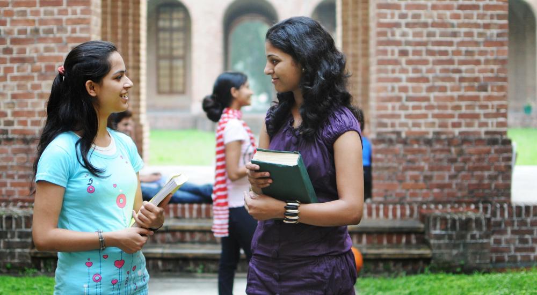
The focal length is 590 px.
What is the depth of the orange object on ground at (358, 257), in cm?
536.7
